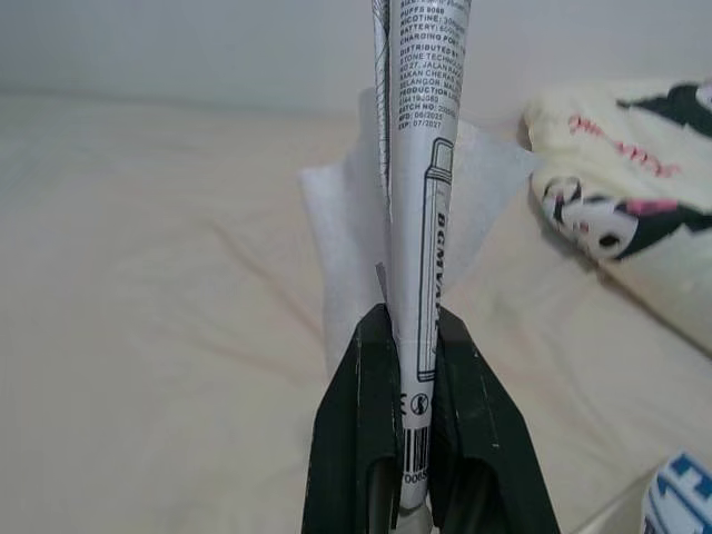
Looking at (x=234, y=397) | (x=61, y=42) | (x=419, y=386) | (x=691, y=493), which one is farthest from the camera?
(x=61, y=42)

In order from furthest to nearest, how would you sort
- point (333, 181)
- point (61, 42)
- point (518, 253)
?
1. point (61, 42)
2. point (518, 253)
3. point (333, 181)

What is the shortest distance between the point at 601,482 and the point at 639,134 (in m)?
0.50

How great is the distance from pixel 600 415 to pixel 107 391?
38.2 cm

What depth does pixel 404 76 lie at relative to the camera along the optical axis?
87mm

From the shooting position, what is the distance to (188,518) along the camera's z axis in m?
0.28

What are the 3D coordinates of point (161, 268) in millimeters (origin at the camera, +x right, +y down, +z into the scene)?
(-207, 7, 484)

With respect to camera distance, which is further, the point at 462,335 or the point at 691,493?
the point at 691,493

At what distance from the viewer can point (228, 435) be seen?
0.33 meters

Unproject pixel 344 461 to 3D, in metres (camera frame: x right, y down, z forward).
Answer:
(-0.002, 0.029, 0.065)

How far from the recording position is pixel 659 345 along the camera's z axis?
0.39m

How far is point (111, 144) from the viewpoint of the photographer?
0.78 m

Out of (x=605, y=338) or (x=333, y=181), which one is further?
(x=605, y=338)

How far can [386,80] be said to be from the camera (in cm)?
9.2

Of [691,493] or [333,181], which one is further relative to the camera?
[691,493]

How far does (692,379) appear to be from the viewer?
0.36 metres

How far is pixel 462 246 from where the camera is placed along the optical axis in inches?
4.55

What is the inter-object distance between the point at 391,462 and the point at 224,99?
0.94 m

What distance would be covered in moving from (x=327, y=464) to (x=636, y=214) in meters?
0.45

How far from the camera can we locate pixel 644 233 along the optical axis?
408mm

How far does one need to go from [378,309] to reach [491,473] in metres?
0.04

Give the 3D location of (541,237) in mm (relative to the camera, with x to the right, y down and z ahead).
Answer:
(216, -28, 530)

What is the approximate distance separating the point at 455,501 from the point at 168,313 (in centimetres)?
41.1
